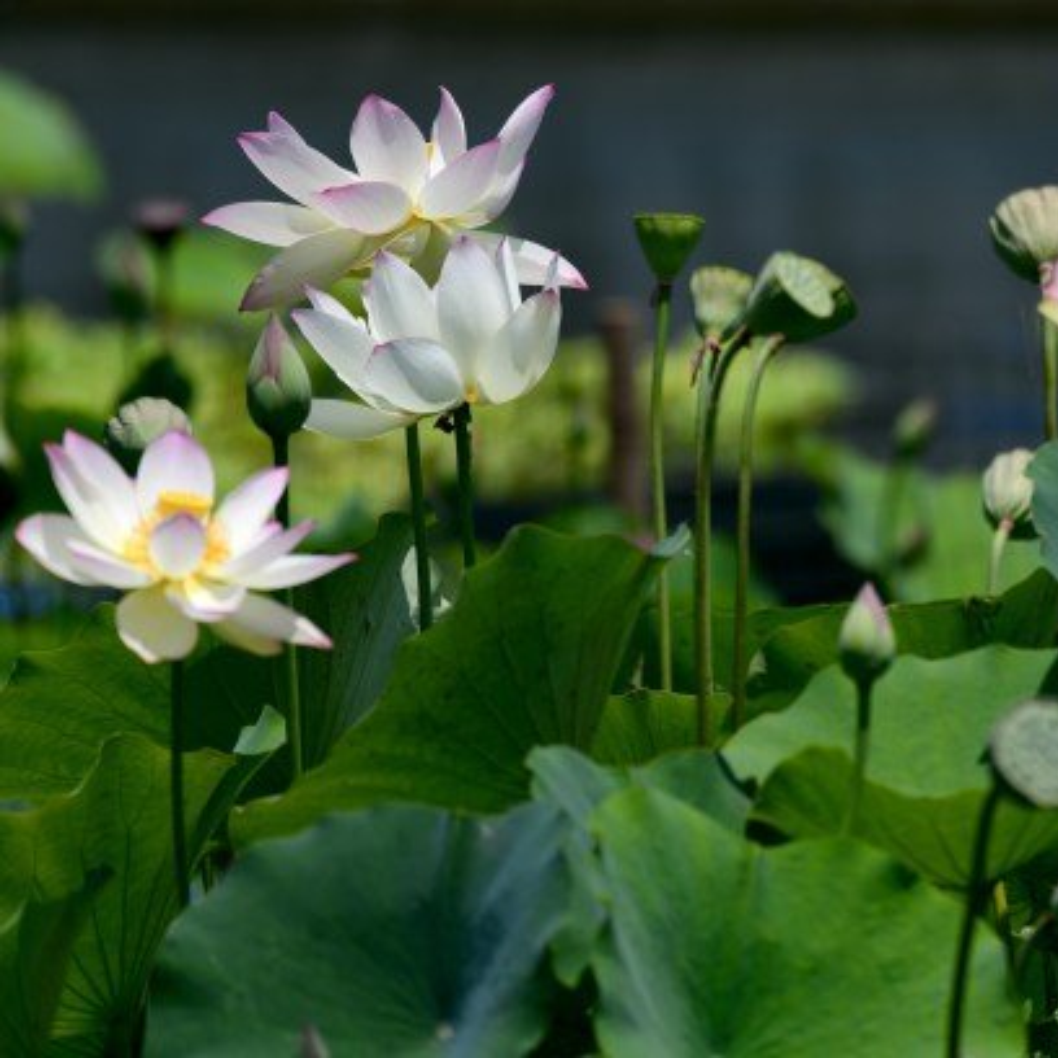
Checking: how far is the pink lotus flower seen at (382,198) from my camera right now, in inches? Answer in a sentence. Along the camera's viewing axis, the pink lotus flower seen at (382,198) is 113.9 in out.
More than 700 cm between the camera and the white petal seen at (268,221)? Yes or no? No.
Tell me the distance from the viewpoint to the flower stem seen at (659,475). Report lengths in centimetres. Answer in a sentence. The camera sees the flower stem seen at (659,475) at a depth of 311.7 cm.
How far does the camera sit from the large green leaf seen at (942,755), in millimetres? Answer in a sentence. The large green leaf seen at (942,755) sits 2810 mm from the camera.
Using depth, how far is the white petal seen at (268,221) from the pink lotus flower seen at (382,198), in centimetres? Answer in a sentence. The distance of the white petal seen at (268,221) from the pink lotus flower seen at (382,198) is about 8.4 cm.
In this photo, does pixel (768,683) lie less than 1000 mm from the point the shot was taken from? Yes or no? No.
